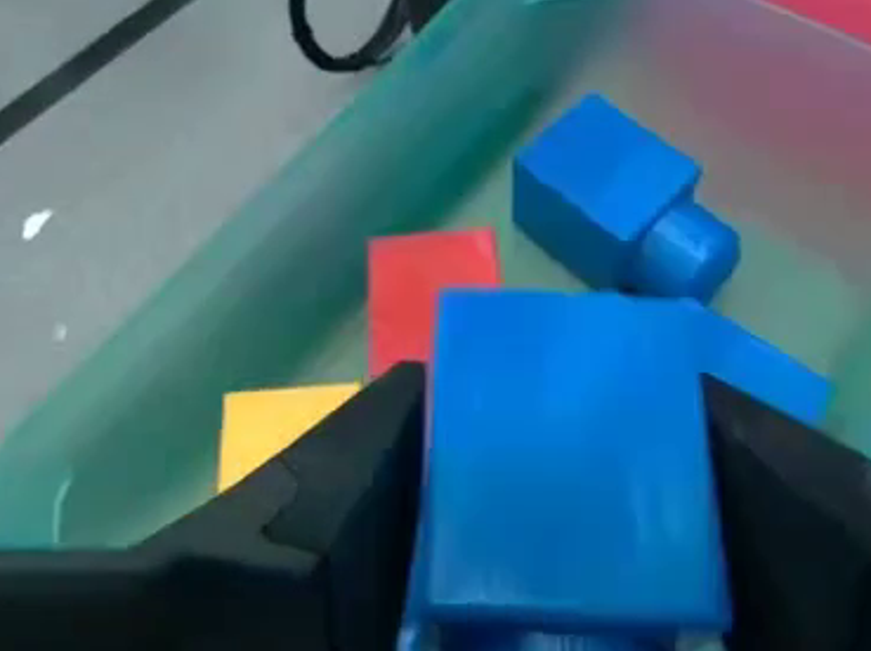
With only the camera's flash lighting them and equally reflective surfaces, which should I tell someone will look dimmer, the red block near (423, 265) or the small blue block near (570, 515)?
the red block

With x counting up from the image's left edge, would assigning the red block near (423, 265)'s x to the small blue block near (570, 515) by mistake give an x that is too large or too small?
too small

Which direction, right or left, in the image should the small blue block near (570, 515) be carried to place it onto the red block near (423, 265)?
left

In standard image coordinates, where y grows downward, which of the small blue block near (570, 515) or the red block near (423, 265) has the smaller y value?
the red block

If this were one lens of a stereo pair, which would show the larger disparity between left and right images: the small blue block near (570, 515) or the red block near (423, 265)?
the small blue block

